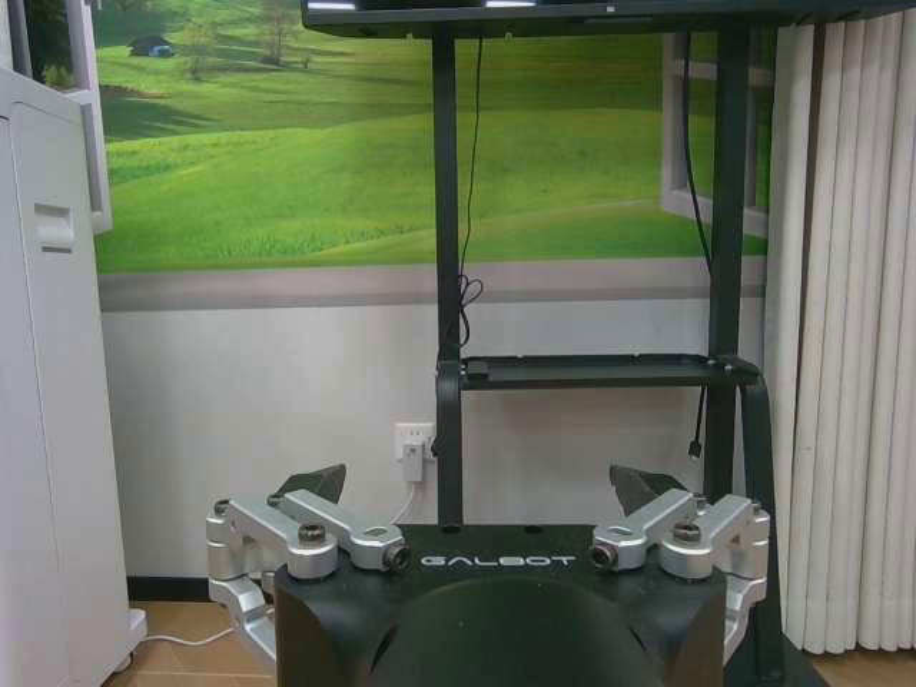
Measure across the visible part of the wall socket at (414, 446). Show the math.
Real size: about 12.5 cm
Edge pixels: (414, 422), (414, 481)
Size in the image = 481 - 422 = 59 px
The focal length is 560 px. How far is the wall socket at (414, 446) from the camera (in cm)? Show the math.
Distance from the camera = focal length * real size / size in the image = 560 * 12.5 / 59 = 118.6 cm
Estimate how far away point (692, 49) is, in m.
1.088
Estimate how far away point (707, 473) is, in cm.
109.2
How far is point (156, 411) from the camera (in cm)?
126.5
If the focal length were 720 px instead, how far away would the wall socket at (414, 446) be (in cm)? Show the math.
Distance from the camera = focal length * real size / size in the image = 720 * 12.5 / 59 = 152.5 cm
